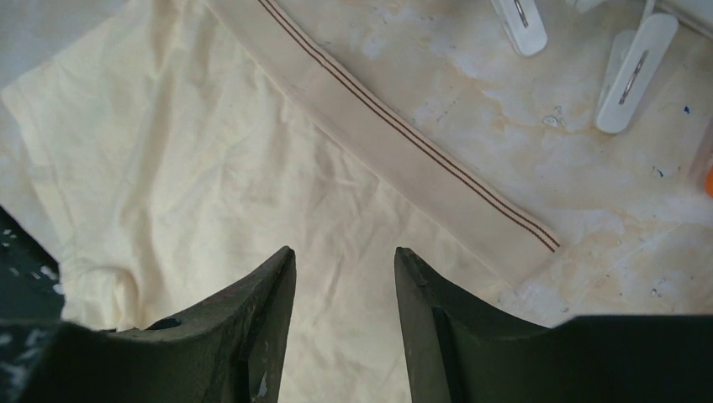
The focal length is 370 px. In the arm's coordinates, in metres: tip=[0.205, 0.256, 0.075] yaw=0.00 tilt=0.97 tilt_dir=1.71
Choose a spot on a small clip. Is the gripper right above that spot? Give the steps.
Small clip: at (640, 46)
Going straight down, the gripper lands at: (370, 249)
Offset right in the image ≈ 0.143 m
Offset up in the image ≈ 0.106 m
Image right, in the arm's axes = (cos(yaw), sin(yaw)) = (cos(0.00), sin(0.00)) = (1.000, 0.000)
Image up, in the arm's axes = (-sin(yaw), cos(yaw)) = (0.000, 1.000)
Move = offset right × image right + offset up × image up = 0.143 × (1.000, 0.000) + 0.106 × (0.000, 1.000) = (0.143, 0.106) m
New position = tip + move = (0.205, 0.256) + (0.143, 0.106) = (0.348, 0.362) m
Length of the move = √(0.143² + 0.106²) = 0.178 m
Lined up (within 0.02 m)? 0.178 ≥ 0.02, so no
